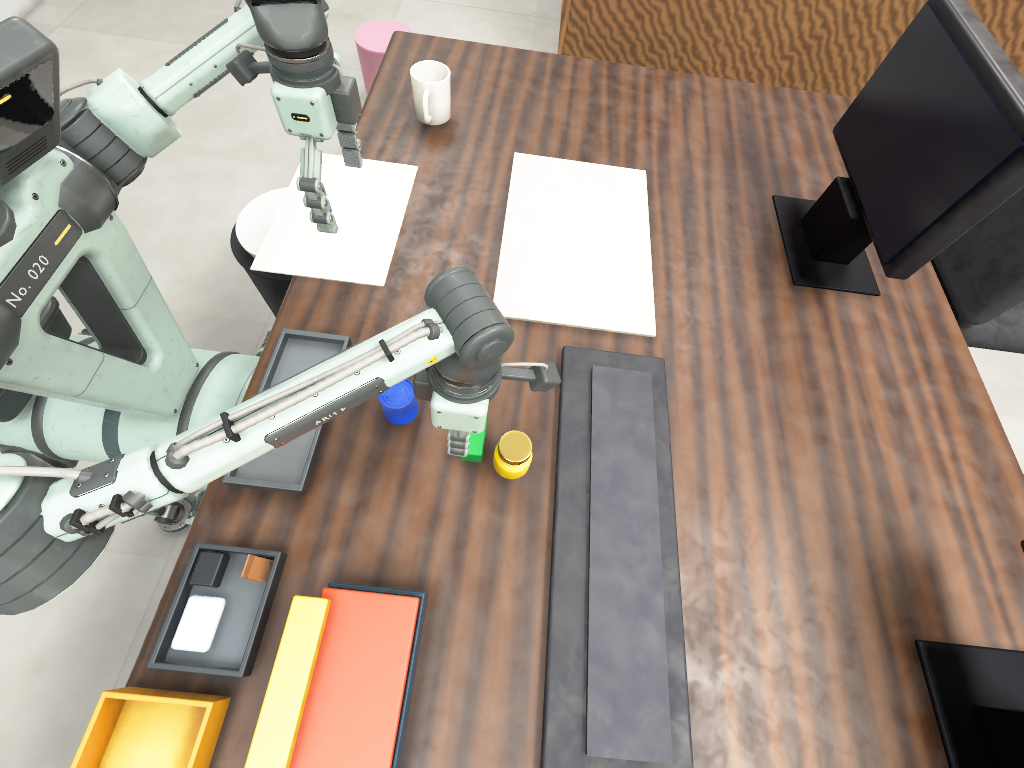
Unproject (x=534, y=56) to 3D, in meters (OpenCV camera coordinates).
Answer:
(0.060, -0.874, 1.240)

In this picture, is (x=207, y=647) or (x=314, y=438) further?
(x=314, y=438)

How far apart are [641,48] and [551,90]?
3.771ft

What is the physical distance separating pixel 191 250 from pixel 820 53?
266.2cm

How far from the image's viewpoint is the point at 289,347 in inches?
30.02

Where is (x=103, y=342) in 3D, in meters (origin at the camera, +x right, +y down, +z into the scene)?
(-0.676, -0.069, 0.769)

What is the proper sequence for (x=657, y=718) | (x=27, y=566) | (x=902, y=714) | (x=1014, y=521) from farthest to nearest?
(x=1014, y=521)
(x=902, y=714)
(x=657, y=718)
(x=27, y=566)

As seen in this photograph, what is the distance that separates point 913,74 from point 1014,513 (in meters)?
0.738

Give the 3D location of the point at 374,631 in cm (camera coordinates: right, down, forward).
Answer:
(-15.8, 28.4, 53.4)

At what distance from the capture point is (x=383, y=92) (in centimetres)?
111.2

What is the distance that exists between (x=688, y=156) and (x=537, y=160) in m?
0.369

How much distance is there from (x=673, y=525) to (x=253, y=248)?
1224 millimetres

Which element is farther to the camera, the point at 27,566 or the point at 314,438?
the point at 314,438

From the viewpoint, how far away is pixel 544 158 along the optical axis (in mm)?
1038

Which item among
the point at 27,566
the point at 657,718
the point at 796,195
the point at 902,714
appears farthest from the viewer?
the point at 796,195

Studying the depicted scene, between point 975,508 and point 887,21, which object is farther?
point 887,21

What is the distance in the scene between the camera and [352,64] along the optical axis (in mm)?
2433

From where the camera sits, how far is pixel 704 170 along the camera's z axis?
1079 mm

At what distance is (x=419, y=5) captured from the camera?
2.764 metres

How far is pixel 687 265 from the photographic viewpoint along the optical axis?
3.067ft

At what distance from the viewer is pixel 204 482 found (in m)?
0.317

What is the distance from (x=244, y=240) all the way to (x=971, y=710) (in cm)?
167.5

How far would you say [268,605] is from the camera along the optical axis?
0.584m
